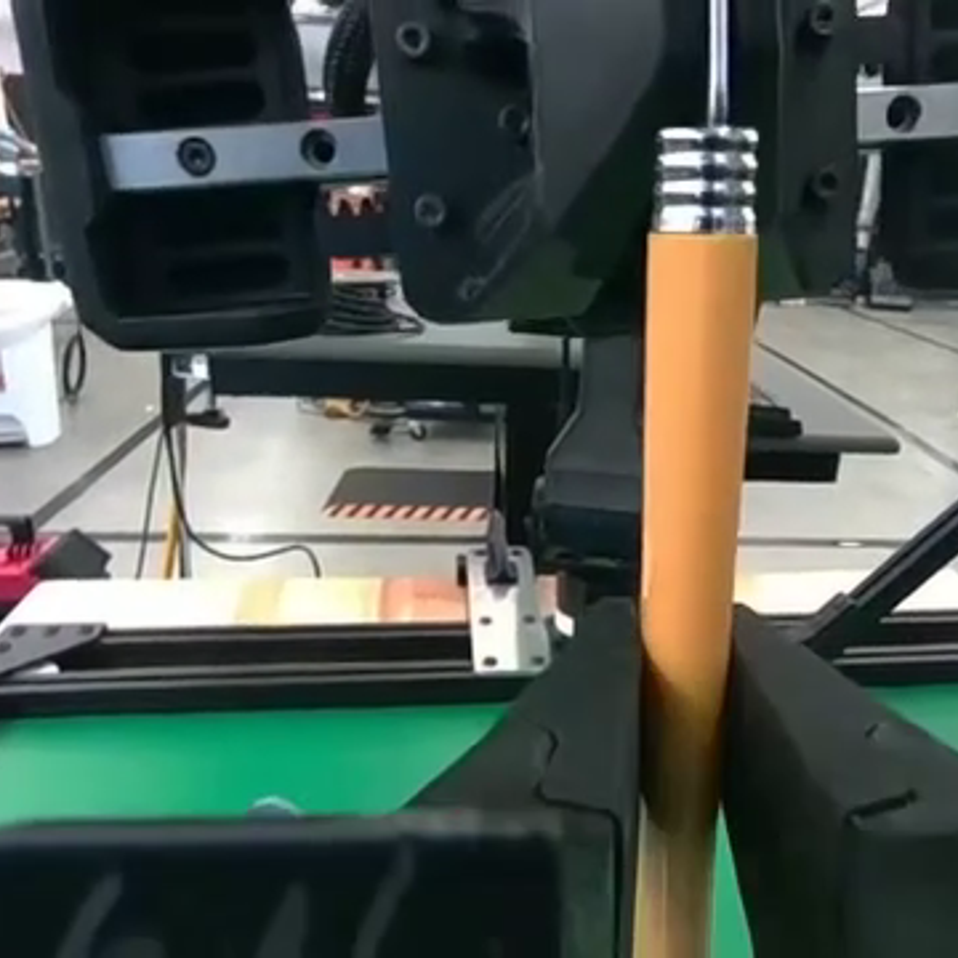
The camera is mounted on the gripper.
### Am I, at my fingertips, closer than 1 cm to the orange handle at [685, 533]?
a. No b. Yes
a. No

